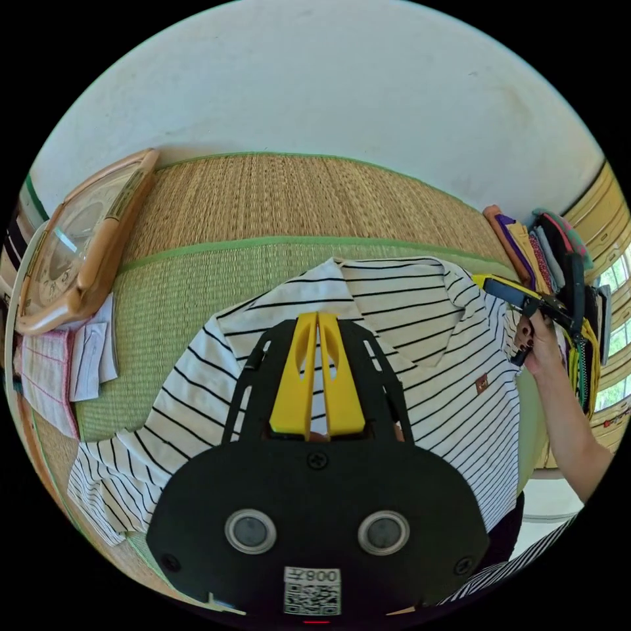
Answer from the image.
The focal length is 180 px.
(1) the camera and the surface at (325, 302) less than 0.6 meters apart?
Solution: yep
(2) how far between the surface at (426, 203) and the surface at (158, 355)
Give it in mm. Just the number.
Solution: 778
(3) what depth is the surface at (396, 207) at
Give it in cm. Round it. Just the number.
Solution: 41
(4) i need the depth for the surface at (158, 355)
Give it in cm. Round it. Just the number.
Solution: 20
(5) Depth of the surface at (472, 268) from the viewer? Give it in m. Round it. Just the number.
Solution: 0.43
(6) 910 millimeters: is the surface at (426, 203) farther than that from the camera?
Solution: nope
